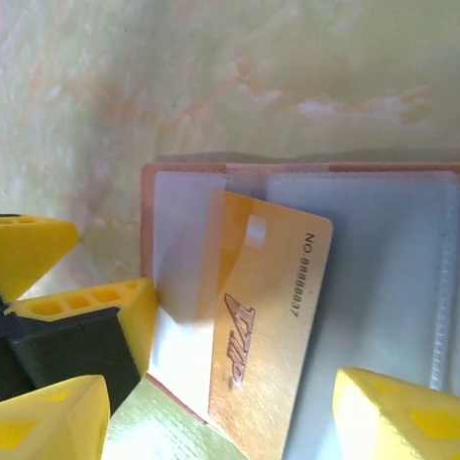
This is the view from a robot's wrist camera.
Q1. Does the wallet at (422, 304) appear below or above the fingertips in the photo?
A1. The wallet at (422, 304) appears above the fingertips in the photo.

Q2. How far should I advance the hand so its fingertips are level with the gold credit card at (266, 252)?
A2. 4.6 cm forward.

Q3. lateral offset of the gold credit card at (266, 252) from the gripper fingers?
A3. Approximately 1.6 cm to the right.

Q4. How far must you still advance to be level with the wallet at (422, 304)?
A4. Roughly 1.2 cm ahead of the tips.

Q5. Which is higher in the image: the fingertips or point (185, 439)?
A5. In the image, the fingertips appear higher than point (185, 439).

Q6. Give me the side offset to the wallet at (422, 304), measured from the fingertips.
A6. Best guess: 5.1 cm to the right.

